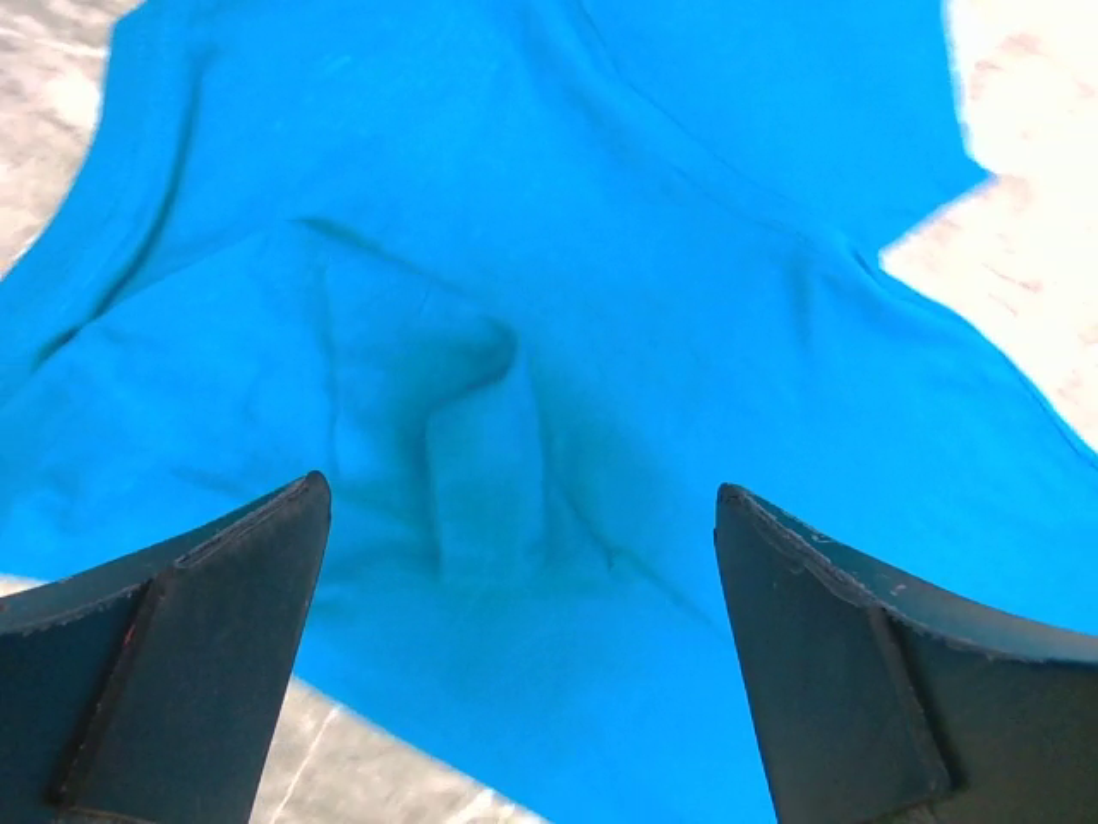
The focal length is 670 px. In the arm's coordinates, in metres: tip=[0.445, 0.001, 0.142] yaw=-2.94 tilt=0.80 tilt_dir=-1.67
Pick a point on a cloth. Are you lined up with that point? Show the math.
Cloth: pixel (520, 266)
Spot straight below the gripper: (450, 430)
Offset right in the image ≈ 0.031 m
Offset up in the image ≈ 0.062 m
Image right, in the arm's axes = (cos(yaw), sin(yaw)) = (cos(-2.94), sin(-2.94)) = (-0.980, -0.200)
Image up, in the arm's axes = (-sin(yaw), cos(yaw)) = (0.200, -0.980)
Move = offset right * image right + offset up * image up = 0.031 * (-0.980, -0.200) + 0.062 * (0.200, -0.980) = (-0.018, -0.067) m
New position = tip + move = (0.445, 0.001) + (-0.018, -0.067) = (0.427, -0.066) m
Distance to move = sqrt((-0.018)^2 + (-0.067)^2) = 0.069 m
Lined up (within 0.02 m)? 0.069 >= 0.02, so no
